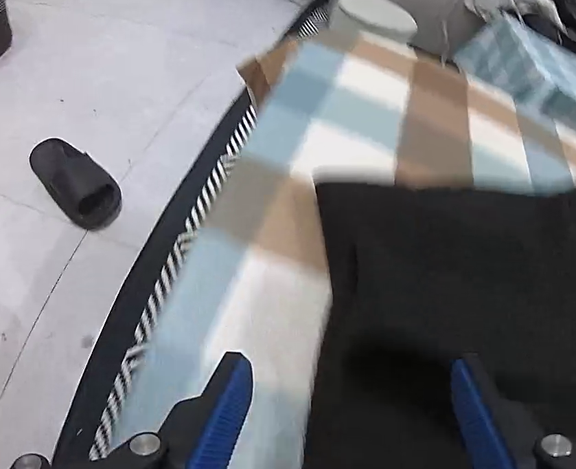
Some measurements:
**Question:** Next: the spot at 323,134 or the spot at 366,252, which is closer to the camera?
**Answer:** spot at 366,252

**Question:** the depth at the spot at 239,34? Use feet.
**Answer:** 5.1

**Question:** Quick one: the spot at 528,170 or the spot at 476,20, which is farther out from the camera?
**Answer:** spot at 476,20

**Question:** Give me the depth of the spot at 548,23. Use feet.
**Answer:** 4.4

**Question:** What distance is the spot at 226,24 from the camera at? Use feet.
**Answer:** 5.2

